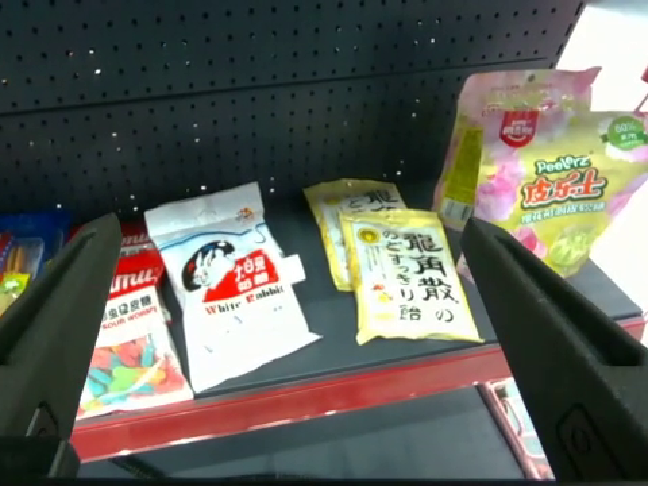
Question: For my lab report, what is the width of the yellow bag near 413,305 (mm)? Tell me briefly.
Answer: Approximately 125 millimeters.

Question: Judging by the image, how wide do you think the white candy bag near 227,265 is (mm)? Tell me briefly.
Answer: Around 125 millimeters, I'd say.

Question: Report the depth value at the yellow bag near 413,305. Measure in mm. Tell me briefly.
Answer: Around 485 millimeters.

